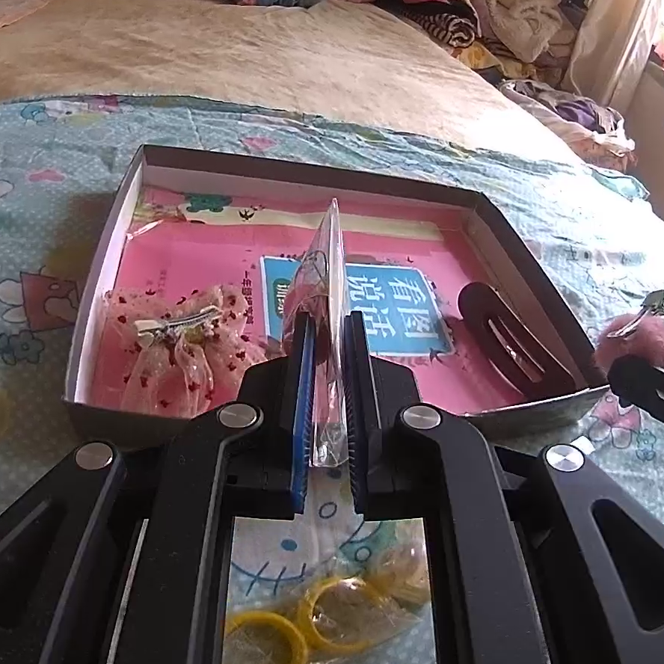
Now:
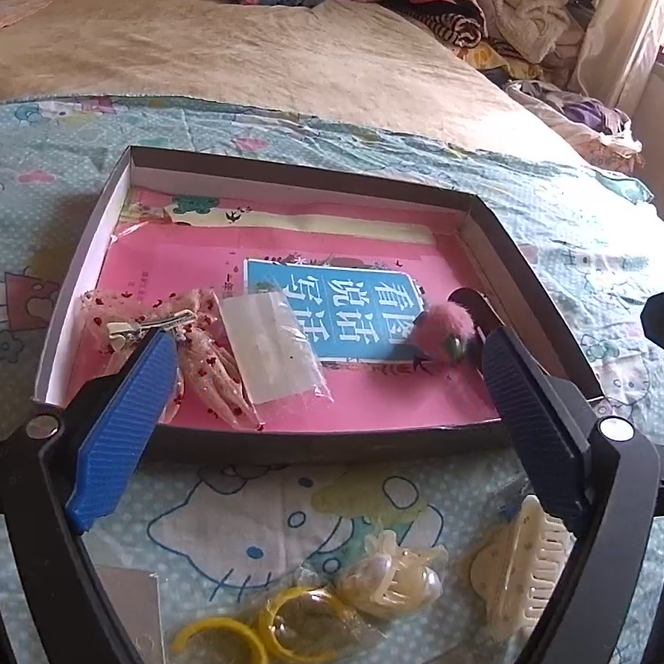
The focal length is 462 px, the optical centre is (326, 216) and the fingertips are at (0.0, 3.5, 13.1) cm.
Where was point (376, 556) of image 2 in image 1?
[410, 541]
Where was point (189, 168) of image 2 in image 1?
[200, 167]
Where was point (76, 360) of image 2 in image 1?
[100, 359]
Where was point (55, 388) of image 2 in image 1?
[82, 387]
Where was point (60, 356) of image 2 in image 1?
[85, 355]
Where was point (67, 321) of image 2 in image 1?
[91, 320]
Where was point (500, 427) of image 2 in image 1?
[514, 415]
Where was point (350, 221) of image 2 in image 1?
[360, 219]
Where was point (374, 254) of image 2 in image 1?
[386, 251]
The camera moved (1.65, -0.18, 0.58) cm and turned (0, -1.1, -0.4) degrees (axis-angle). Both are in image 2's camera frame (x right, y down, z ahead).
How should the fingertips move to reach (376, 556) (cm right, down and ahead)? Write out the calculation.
In image 1: (410, 541)
Lens distortion: too large to triangulate
Depth by eye: about 14.2 cm
Right of the camera: about 2.0 cm
Down from the camera: about 13.1 cm
From the fingertips = (right, down, depth) - fingertips = (2.0, 13.1, 14.2) - (0.0, 3.5, 13.1) = (2.0, 9.6, 1.1) cm
Is that point where the fingertips would close? no
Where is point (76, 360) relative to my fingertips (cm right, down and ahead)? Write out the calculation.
In image 1: (100, 359)
Lens distortion: too large to triangulate
Depth by eye: about 19.8 cm
Right of the camera: about -12.4 cm
Down from the camera: about 7.2 cm
From the fingertips = (right, down, depth) - fingertips = (-12.4, 7.2, 19.8) - (0.0, 3.5, 13.1) = (-12.4, 3.7, 6.7) cm
Is that point where the fingertips would close? no
